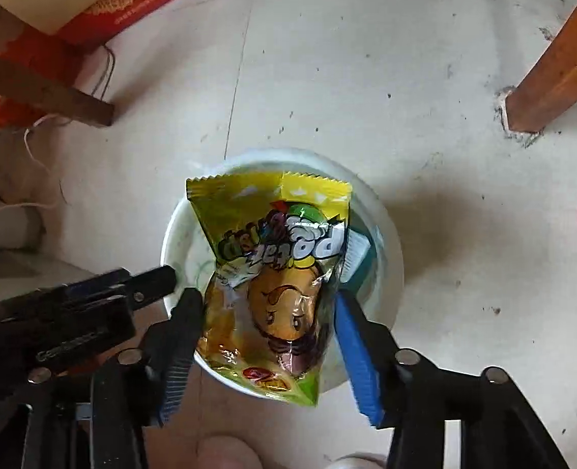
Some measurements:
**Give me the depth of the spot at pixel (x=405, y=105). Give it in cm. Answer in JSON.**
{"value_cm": 35.9}

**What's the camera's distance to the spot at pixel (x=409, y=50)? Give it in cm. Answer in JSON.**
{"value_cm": 35.4}

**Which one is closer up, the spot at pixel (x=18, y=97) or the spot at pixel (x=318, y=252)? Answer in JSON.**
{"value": "spot at pixel (x=318, y=252)"}

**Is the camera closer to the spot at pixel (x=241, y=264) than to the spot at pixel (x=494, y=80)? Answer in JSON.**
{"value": true}

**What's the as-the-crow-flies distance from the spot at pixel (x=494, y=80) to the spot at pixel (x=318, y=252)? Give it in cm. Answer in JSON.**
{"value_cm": 40.5}

